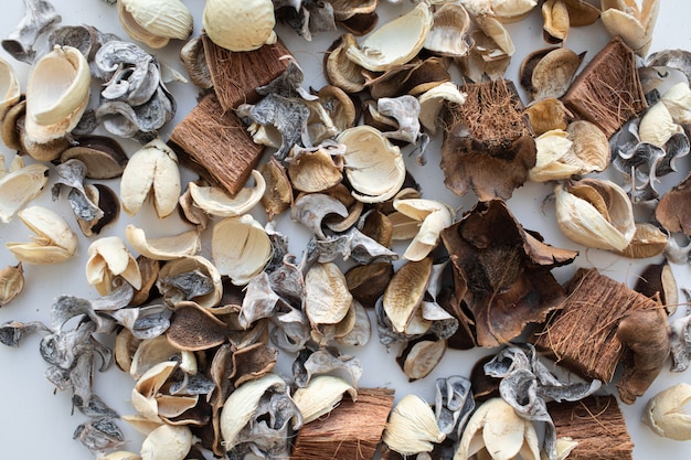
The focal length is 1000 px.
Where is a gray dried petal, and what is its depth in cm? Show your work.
Pixel: (99, 436)
Edge pixels: (74, 432), (124, 438)
Size in pixels = √((124 − 74)² + (438 − 432)²) = 50 px
True size ≈ 1.9 cm
Depth = focal length × true size / size in pixels = 1000 × 1.9 / 50 = 38.0 cm
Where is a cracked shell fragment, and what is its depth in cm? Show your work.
Pixel: (56, 94)
Edge pixels: (41, 142), (72, 46)
Size in pixels = √((72 − 41)² + (142 − 46)²) = 101 px
True size ≈ 3.7 cm
Depth = focal length × true size / size in pixels = 1000 × 3.7 / 101 = 36.6 cm
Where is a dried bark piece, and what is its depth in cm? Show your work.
Pixel: (591, 324)
Edge pixels: (565, 366), (616, 281)
Size in pixels = √((616 − 565)² + (366 − 281)²) = 99 px
True size ≈ 3.8 cm
Depth = focal length × true size / size in pixels = 1000 × 3.8 / 99 = 38.4 cm
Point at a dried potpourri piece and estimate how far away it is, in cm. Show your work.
Pixel: (502, 271)
Edge pixels: (476, 205), (523, 328)
Size in pixels = √((523 − 476)² + (328 − 205)²) = 132 px
True size ≈ 5.0 cm
Depth = focal length × true size / size in pixels = 1000 × 5.0 / 132 = 37.9 cm
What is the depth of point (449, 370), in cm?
39.4
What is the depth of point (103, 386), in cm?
38.7
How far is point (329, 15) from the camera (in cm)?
37.6
